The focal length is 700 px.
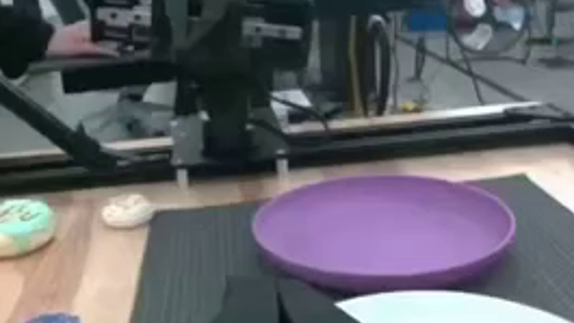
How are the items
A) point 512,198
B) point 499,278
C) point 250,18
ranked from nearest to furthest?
point 499,278
point 250,18
point 512,198

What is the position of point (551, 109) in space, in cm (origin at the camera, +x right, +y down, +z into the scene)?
(29.7, -5.8, 84.1)

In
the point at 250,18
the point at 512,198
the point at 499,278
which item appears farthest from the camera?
the point at 512,198

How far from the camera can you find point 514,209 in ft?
2.037

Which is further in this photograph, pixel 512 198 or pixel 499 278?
pixel 512 198

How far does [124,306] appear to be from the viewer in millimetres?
495

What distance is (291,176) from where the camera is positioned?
740 millimetres

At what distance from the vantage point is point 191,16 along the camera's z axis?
56.5 cm

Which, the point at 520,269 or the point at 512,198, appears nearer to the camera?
the point at 520,269

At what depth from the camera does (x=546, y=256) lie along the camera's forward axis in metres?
0.534

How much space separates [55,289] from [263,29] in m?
0.272

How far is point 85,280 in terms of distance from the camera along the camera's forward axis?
0.536m

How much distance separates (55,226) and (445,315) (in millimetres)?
359

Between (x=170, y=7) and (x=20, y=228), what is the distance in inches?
9.01

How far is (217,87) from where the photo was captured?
0.746 meters

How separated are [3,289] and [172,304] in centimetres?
14.6

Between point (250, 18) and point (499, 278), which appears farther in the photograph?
point (250, 18)

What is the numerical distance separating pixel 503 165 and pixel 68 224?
0.432 meters

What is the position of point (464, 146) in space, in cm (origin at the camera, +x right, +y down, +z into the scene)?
(18.7, -1.5, 78.1)

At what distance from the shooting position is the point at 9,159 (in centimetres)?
80.2

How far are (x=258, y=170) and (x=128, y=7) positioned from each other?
0.244 meters

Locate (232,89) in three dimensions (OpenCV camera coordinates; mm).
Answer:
(-60, -75, 745)

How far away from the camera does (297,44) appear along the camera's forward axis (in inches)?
23.69
